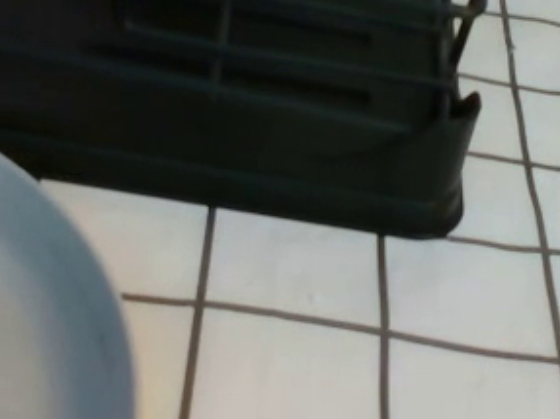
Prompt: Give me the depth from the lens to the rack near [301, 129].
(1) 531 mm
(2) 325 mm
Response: (2) 325 mm

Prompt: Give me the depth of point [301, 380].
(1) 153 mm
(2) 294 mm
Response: (2) 294 mm

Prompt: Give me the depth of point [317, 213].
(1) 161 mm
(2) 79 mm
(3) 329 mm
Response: (3) 329 mm

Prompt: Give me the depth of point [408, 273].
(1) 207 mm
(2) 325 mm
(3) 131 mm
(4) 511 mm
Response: (2) 325 mm

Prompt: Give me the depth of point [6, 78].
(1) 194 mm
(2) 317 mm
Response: (2) 317 mm

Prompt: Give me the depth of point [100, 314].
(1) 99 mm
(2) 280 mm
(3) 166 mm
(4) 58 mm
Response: (2) 280 mm

